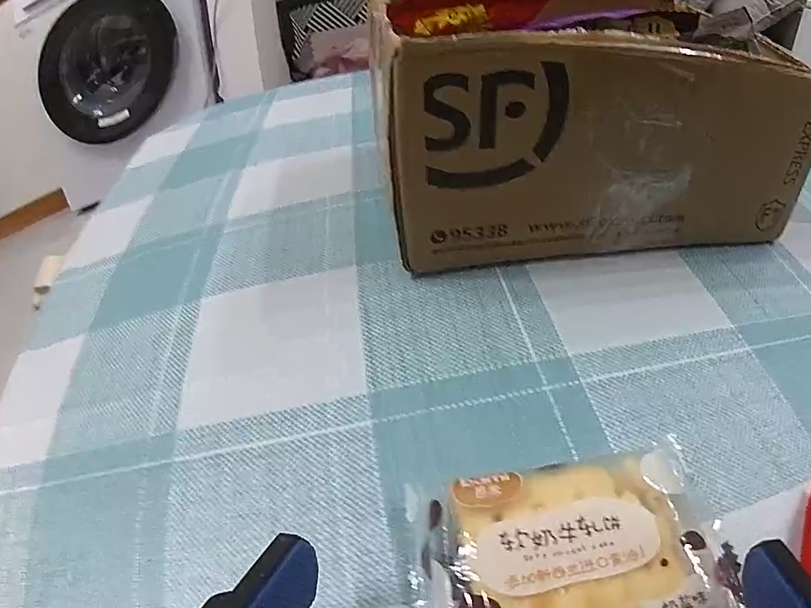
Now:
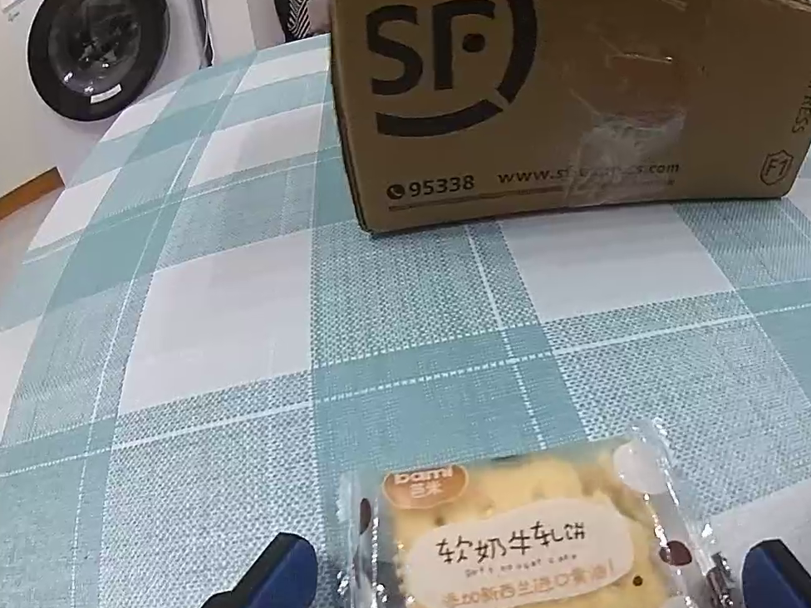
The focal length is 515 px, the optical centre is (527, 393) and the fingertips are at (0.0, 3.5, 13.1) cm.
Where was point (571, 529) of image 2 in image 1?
[608, 522]
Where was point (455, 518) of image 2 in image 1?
[512, 514]
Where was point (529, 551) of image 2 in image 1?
[575, 539]
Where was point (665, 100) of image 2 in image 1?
[675, 160]
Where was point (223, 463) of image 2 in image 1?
[289, 474]
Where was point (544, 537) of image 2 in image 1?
[587, 528]
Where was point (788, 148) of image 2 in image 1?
[780, 197]
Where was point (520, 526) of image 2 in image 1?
[567, 519]
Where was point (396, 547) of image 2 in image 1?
[465, 539]
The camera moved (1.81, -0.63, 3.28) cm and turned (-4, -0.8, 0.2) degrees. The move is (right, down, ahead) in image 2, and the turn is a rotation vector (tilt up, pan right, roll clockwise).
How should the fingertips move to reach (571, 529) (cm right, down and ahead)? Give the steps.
Same point in image 1: (608, 522)
Lens distortion: small
Corrected for the turn = (608, 522) rotated by (4, 0.8, -0.2) degrees = (615, 484)
Parallax in y = 484 − 529 = -45 px
Pixels from centre = 484 − 393 = 91 px
Depth = (focal length × move down − pixels from centre × move ahead) / parallax = (515 × (-0.63) − 91 × 3.28) / (-45) = (-324.45 − 298.48) / (-45) = -622.93 / (-45) = 13.8 cm
Right of the camera ≈ 1.2 cm
Down from the camera ≈ 3.8 cm
Offset = (right, down, depth) − fingertips = (1.2, 3.8, 13.8) − (0.0, 3.5, 13.1) = (1.2, 0.3, 0.7) cm
Would the fingertips close on that exact spot? maybe
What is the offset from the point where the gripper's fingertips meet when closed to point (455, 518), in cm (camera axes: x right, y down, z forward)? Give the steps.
Same point in image 1: (512, 514)
Lens distortion: small
Corrected for the turn = (512, 514) rotated by (4, 0.8, -0.2) degrees = (520, 477)
Parallax in x = 520 − 455 = 65 px
Pixels from centre = 520 − 527 = -7 px
Depth = (focal length × move right − pixels from centre × move ahead) / parallax = (515 × 1.81 − (-7) × 3.28) / 65 = (932.15 − (-22.96)) / 65 = 955.11 / 65 = 14.7 cm
Right of the camera = (x − centre x) × depth / focal length = (455 − 527) × 14.7 / 515 = -2.1 cm
Down from the camera = (y − centre y) × depth / focal length = (518 − 393) × 14.7 / 515 = 3.6 cm
Offset = (right, down, depth) − fingertips = (-2.1, 3.6, 14.7) − (0.0, 3.5, 13.1) = (-2.1, 0.1, 1.6) cm
Would the fingertips close on that exact spot? no
